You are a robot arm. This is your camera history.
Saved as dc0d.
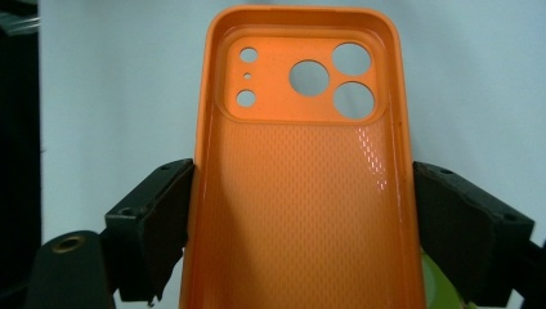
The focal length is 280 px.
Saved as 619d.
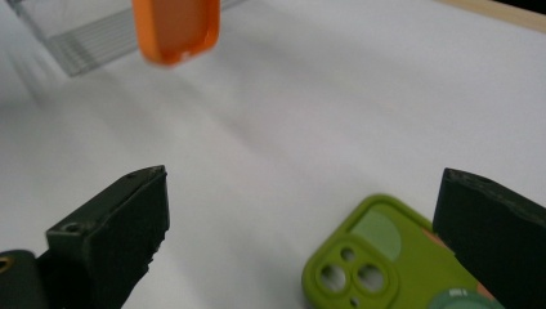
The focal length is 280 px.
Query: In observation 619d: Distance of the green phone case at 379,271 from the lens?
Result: The camera is 13.9 centimeters from the green phone case at 379,271.
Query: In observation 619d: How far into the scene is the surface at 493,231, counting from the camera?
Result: Roughly 7.2 centimeters from the viewpoint.
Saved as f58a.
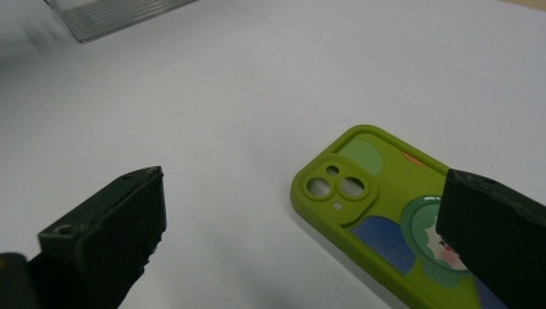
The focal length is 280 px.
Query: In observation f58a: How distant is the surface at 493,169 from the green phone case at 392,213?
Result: approx 7.6 centimeters
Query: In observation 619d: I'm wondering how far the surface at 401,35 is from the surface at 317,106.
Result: Just about 13.5 centimeters.
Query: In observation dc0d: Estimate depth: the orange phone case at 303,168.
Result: Its depth is about 9.1 centimeters.
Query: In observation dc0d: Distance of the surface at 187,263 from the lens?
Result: Approximately 8.1 centimeters.
